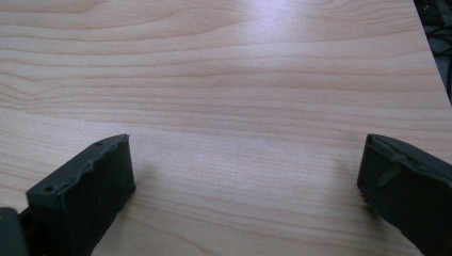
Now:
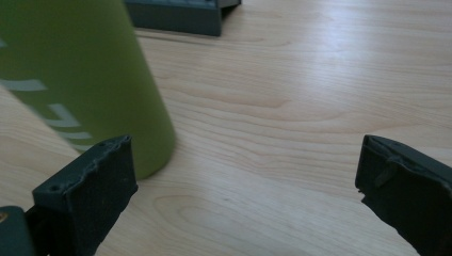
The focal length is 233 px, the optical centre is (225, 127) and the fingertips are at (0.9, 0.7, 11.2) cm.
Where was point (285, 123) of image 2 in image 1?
[88, 32]
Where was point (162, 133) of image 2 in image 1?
out of view
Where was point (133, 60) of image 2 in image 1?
out of view
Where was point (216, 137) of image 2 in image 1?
out of view
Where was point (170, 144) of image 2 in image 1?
out of view
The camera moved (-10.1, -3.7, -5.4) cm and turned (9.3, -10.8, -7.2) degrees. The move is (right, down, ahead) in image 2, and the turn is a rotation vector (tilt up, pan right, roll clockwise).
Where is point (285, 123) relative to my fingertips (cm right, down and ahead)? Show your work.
Match in image 1: (88, 32)
Lens distortion: small
Corrected for the turn = (88, 32) rotated by (-9.3, 10.8, 7.2) degrees = (156, 68)
Disparity in x = 156 - 285 = -129 px
Pixels from centre = 156 - 225 = -69 px
Depth = (focal length * move right - pixels from centre * move ahead) / disparity = (233 * (-10.1) - (-69) * (-5.4)) / (-129) = (-2353.3 - 372.6) / (-129) = -2725.9 / (-129) = 21.1 cm
Right of the camera = (x - centre x) * depth / focal length = (285 - 225) * 21.1 / 233 = 5.4 cm
Down from the camera = (y - centre y) * depth / focal length = (123 - 127) * 21.1 / 233 = -0.4 cm
Offset = (right, down, depth) - fingertips = (5.4, -0.4, 21.1) - (0.9, 0.7, 11.2) = (4.5, -1.1, 9.9) cm
Would the fingertips close on that exact spot? no
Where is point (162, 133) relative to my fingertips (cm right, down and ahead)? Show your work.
Match in image 1: out of view, so can't triangulate
Estimated depth ~ 17.3 cm
Right of the camera = (x - centre x) * depth / focal length = (162 - 225) * 17.3 / 233 = -4.7 cm
Down from the camera = (y - centre y) * depth / focal length = (133 - 127) * 17.3 / 233 = 0.4 cm
Offset = (right, down, depth) - fingertips = (-4.7, 0.4, 17.3) - (0.9, 0.7, 11.2) = (-5.6, -0.3, 6.1) cm
Would the fingertips close on that exact spot? no
